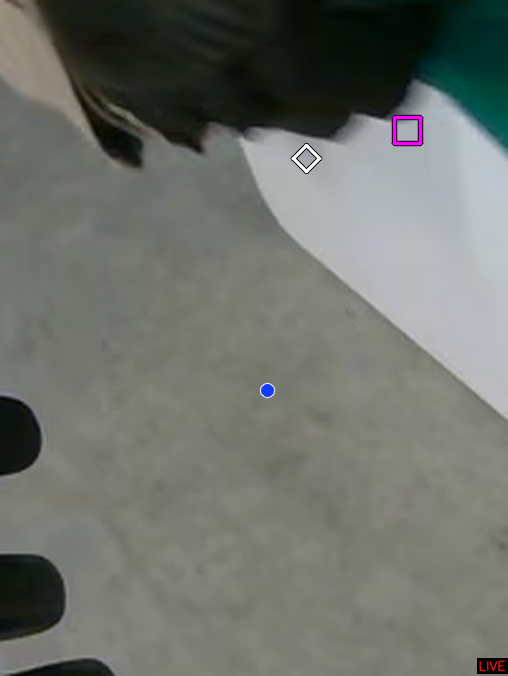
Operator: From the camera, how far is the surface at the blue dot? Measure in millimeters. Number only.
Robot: 888
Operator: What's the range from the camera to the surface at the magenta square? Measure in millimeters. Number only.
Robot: 612
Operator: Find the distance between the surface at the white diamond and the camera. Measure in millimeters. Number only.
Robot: 812
